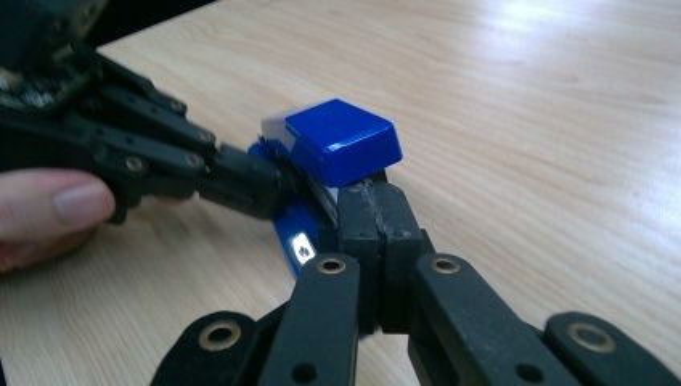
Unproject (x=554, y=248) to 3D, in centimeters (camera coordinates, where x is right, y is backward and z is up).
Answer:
(9.8, -15.7, -2.5)

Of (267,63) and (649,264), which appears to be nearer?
(649,264)

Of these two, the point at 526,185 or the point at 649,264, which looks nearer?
the point at 649,264

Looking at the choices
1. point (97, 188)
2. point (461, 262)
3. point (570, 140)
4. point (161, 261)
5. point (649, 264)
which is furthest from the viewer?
point (570, 140)

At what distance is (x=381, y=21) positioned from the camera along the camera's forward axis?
351 millimetres

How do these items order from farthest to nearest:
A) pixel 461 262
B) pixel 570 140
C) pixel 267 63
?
pixel 267 63, pixel 570 140, pixel 461 262

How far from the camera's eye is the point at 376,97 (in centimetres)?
25.7

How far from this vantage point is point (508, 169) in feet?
0.635

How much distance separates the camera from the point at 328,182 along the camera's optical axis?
0.395ft

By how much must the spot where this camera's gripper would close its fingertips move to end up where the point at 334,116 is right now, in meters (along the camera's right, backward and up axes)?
(-0.011, -0.036, 0.039)

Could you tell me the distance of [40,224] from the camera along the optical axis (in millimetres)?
112

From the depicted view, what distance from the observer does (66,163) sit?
0.385 feet

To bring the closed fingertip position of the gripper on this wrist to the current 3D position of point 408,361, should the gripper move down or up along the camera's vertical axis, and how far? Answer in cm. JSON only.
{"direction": "down", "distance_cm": 5.8}

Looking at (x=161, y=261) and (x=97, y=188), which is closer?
(x=97, y=188)

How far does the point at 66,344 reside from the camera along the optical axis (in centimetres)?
15.2

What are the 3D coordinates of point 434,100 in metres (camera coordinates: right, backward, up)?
(0.067, -0.247, 0.065)

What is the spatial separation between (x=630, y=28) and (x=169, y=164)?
36.5cm

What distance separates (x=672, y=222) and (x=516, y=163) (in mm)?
72

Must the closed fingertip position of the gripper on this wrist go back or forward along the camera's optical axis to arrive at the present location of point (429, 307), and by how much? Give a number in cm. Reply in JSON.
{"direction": "back", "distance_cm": 4.9}

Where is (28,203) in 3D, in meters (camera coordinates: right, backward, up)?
(-0.098, -0.109, -0.003)

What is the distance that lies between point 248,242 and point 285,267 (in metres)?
0.027

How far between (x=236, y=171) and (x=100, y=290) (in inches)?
3.73

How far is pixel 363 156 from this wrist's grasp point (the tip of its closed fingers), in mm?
21

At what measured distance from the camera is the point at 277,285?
0.161 m

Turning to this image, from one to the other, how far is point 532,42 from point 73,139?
0.322 meters

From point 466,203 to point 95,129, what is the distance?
0.548 feet

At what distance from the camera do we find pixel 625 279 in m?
0.144
